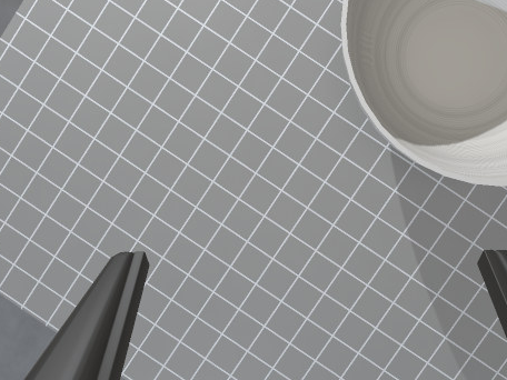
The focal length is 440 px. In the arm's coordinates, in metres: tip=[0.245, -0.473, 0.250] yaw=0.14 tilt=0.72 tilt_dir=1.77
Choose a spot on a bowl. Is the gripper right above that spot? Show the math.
Bowl: pixel (496, 71)
Where the gripper would land, going straight down: (305, 189)
Gap right in the image ≈ 0.146 m
Gap up in the image ≈ 0.091 m
Image right, in the arm's axes = (cos(yaw), sin(yaw)) = (cos(0.14), sin(0.14)) = (0.990, 0.140)
Image up, in the arm's axes = (-sin(yaw), cos(yaw)) = (-0.140, 0.990)
Move = gap right * image right + gap up * image up = 0.146 * (0.990, 0.140) + 0.091 * (-0.140, 0.990) = (0.132, 0.111) m
Goal = tip + move = (0.245, -0.473) + (0.132, 0.111) = (0.377, -0.362) m
Distance to move = sqrt(0.132^2 + 0.111^2) = 0.172 m
Lined up (within 0.02 m)? 0.172 >= 0.02, so no
